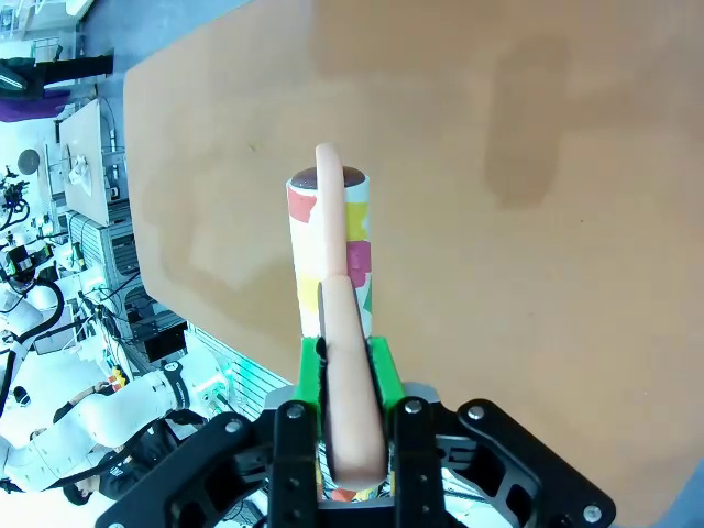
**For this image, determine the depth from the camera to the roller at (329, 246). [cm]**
18 centimetres.

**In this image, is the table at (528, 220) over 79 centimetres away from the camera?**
Nope.

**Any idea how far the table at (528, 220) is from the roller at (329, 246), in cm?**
22 centimetres.

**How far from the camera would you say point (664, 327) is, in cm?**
26 centimetres.

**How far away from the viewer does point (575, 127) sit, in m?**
0.27 metres.

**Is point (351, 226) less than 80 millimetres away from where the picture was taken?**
Nope.

